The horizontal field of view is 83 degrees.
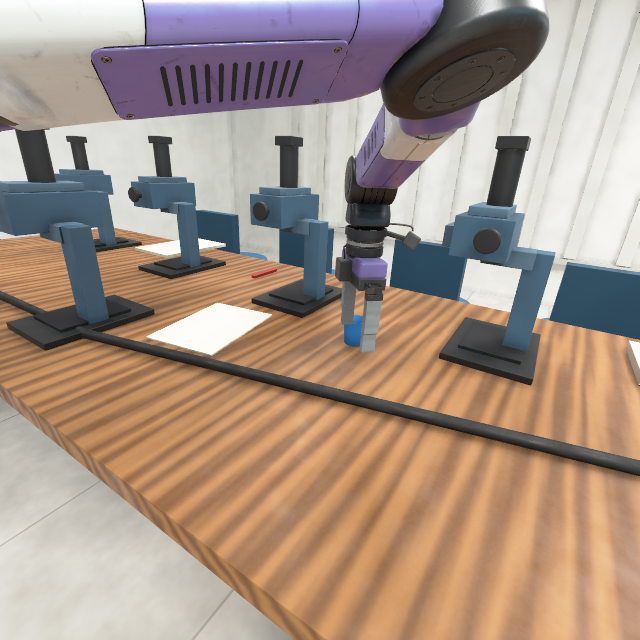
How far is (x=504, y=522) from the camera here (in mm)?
470

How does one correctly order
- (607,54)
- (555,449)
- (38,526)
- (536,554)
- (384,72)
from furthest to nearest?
(607,54) > (38,526) > (555,449) > (536,554) > (384,72)

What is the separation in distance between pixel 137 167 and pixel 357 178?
4.89 meters

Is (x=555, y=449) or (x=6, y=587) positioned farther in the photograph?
(x=6, y=587)

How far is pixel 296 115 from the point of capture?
484.0cm

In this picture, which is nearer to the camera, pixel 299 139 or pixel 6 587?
pixel 299 139

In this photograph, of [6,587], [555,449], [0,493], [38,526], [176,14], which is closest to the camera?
[176,14]

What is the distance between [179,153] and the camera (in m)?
4.92

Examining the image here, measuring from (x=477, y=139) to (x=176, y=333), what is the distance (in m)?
4.09

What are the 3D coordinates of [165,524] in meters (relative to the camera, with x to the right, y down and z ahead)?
(-0.202, 0.267, 0.472)

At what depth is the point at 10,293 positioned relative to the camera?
1.15 m

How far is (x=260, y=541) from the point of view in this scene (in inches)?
17.03

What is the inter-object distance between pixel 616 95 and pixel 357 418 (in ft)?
13.63

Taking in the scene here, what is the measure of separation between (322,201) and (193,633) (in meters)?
4.75

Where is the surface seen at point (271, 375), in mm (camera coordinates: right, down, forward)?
(-98, 113, 734)

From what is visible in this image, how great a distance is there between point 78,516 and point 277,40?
1.81 m

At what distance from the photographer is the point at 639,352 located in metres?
0.90

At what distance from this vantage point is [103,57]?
15.9 centimetres

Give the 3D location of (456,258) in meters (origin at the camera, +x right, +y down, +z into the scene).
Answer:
(0.620, -0.279, 1.644)

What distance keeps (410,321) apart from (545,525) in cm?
66.6

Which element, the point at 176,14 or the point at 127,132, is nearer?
the point at 176,14

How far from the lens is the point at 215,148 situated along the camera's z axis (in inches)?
212.51

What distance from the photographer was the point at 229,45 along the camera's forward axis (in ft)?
0.56
